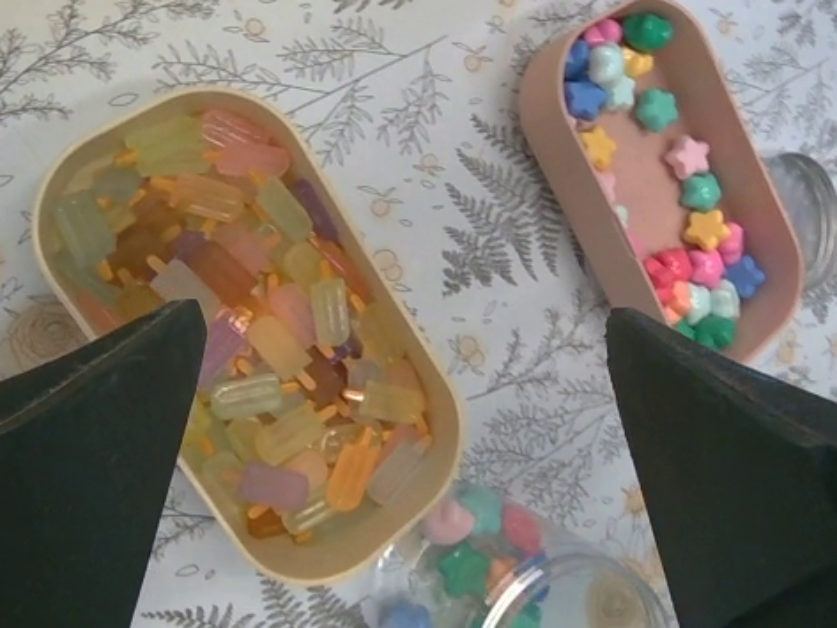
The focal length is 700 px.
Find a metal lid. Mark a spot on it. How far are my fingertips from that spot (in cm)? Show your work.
Where the fingertips would meet: at (402, 322), depth ≈ 14.9 cm
Metal lid: at (806, 191), depth ≈ 43.3 cm
Forward = object depth - fingertip depth = 43.3 - 14.9 = 28.4 cm
Right of the fingertips ≈ 25.1 cm
Down from the fingertips ≈ -4.7 cm
Total distance = sqrt(forward^2 + right^2 + down^2) = sqrt(28.4^2 + 25.1^2 + (-4.7)^2) = 38.2 cm
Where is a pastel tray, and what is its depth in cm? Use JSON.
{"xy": [689, 71], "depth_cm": 36.1}
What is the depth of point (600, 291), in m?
0.37
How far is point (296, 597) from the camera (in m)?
0.30
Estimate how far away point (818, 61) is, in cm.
44.7
